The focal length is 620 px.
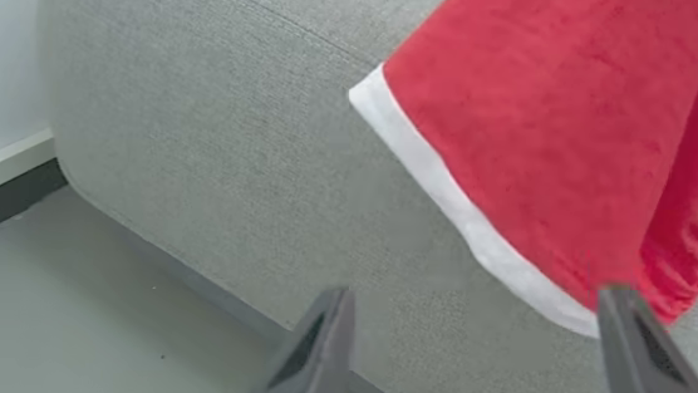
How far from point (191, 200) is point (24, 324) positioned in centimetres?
22.8

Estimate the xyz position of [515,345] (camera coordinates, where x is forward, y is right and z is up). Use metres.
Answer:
(0.359, 0.101, -0.091)

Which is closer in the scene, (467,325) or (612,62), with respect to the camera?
(612,62)

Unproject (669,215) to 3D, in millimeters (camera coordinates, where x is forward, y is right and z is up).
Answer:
(262, 146, -7)

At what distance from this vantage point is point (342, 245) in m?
0.40

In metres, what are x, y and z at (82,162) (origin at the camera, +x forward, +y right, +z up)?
(0.519, -0.199, 0.023)

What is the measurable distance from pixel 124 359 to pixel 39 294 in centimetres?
10.8

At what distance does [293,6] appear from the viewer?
1.324 ft

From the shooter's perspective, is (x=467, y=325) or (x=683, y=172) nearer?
(x=683, y=172)

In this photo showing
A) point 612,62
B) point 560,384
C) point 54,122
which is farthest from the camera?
point 54,122

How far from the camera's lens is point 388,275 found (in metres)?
0.39

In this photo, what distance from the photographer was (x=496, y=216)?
27.5 cm

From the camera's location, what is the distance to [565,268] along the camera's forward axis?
0.27 metres

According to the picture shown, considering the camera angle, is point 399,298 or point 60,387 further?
point 60,387

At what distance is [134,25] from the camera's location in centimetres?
43.9

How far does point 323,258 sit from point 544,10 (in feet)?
0.73

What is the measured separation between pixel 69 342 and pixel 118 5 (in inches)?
11.45

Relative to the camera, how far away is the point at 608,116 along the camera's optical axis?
250 millimetres

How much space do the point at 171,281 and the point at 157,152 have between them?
0.20 metres

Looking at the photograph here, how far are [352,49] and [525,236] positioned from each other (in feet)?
0.57

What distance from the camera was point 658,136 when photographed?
24.7 centimetres

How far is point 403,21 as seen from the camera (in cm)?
39.1

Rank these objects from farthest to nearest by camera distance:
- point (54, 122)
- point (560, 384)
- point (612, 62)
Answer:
point (54, 122)
point (560, 384)
point (612, 62)
